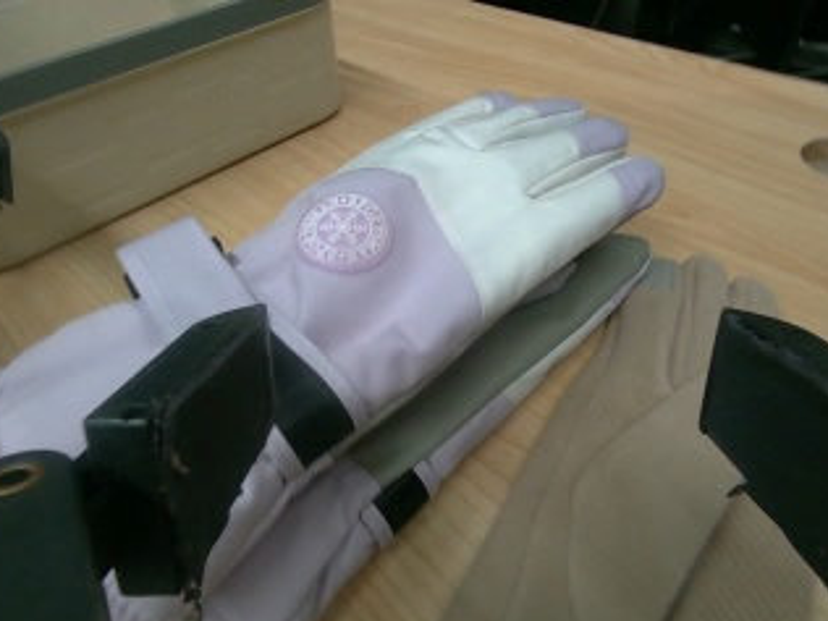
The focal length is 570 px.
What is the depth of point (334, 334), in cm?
15.7
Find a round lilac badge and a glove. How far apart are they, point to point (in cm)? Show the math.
Round lilac badge: at (344, 226), depth ≈ 17.3 cm
Glove: at (601, 535), depth ≈ 17.1 cm
Offset across the image ≈ 12.1 cm
Depth offset = 17.3 − 17.1 = 0.2 cm
Total distance = √(offset across the image² + depth offset²) = √(12.1² + 0.2²) = 12.1 cm
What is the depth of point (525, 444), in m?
0.201
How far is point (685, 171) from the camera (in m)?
0.315
